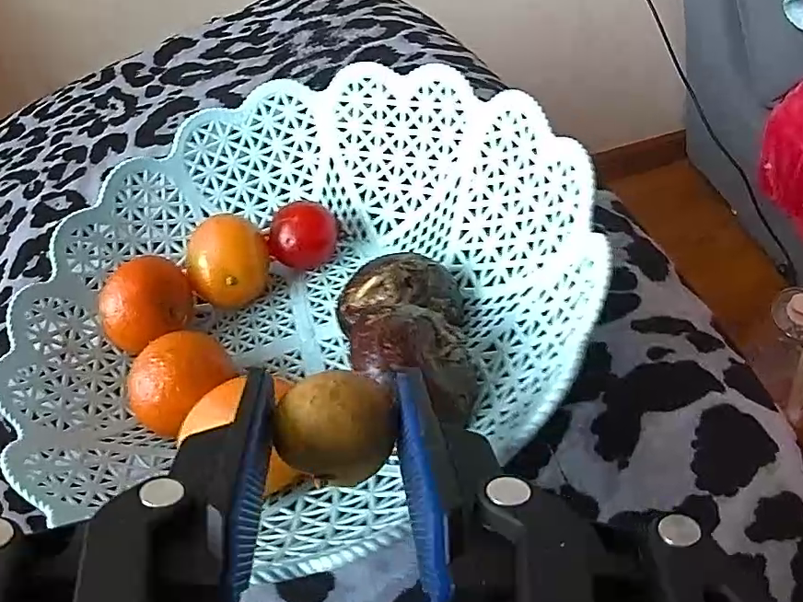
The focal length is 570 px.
Query: How wide do my fingers need to spread to hold the small red tomato @ <301, 234>?
Result: 0.028 meters
Query: Roughly how far is the small red tomato @ <301, 234> from the light blue lattice basket @ <450, 176> in the actual scene?
Result: 0.065 meters
